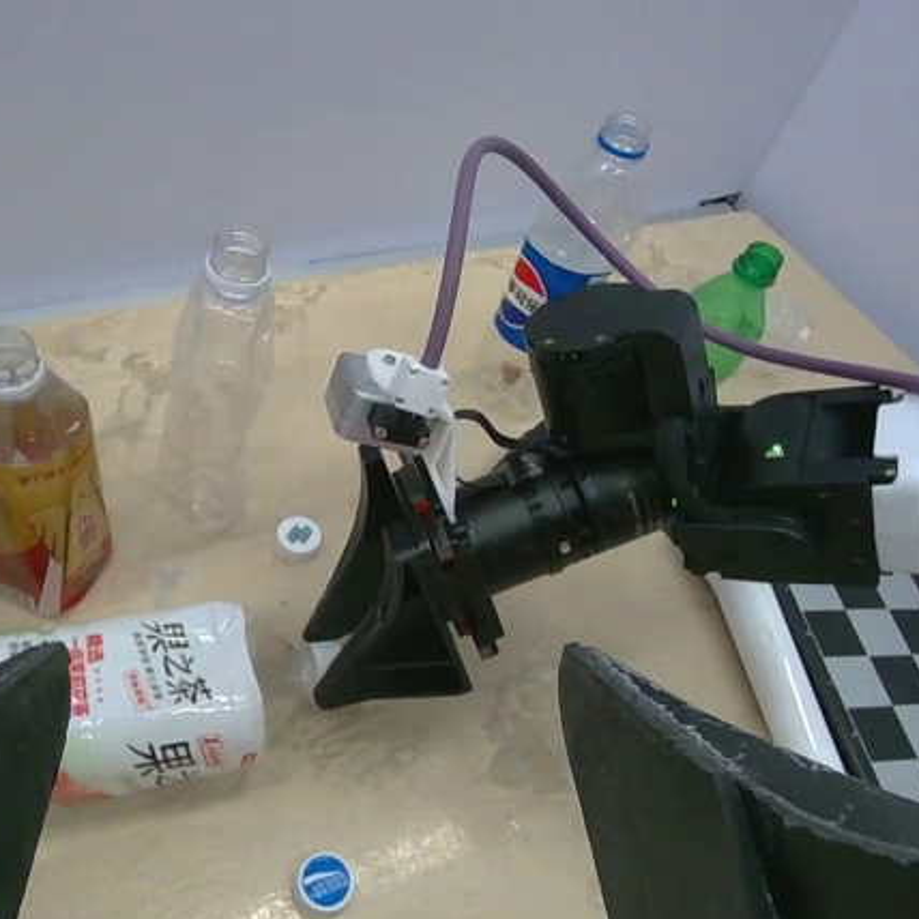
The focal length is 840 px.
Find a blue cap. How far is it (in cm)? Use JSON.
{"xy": [327, 879], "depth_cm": 41.9}
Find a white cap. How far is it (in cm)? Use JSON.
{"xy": [297, 542], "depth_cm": 54.1}
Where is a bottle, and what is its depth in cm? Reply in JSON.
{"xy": [22, 434], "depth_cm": 38.1}
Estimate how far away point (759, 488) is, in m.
0.34
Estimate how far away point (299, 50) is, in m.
0.59
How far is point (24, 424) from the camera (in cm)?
38.0
